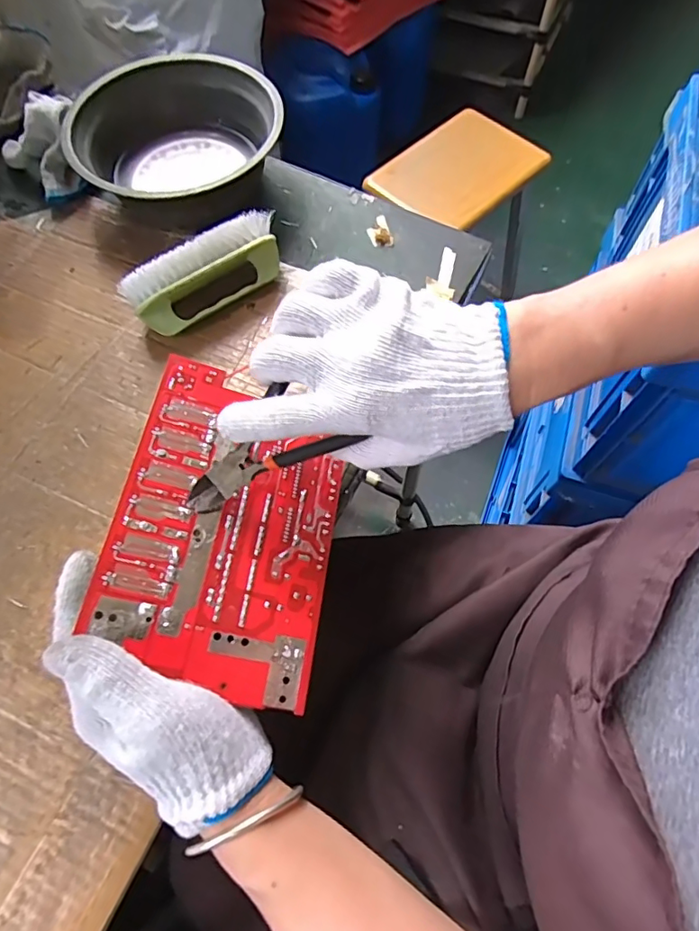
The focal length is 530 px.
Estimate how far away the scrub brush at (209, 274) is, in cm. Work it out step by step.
Edge pixels: (121, 297), (274, 213)
Real span across the view ≈ 14.3 cm
Span in pixels = √((274 - 121)² + (297 - 213)²) = 175 px
Distance = focal length · real span / span in pixels = 530 · 14.3 / 175 = 43.3 cm
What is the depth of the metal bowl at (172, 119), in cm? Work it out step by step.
Edge pixels: (60, 141), (284, 113)
Real span across the view ≈ 21.5 cm
Span in pixels = √((284 - 60)² + (141 - 113)²) = 226 px
Distance = focal length · real span / span in pixels = 530 · 21.5 / 226 = 50.4 cm
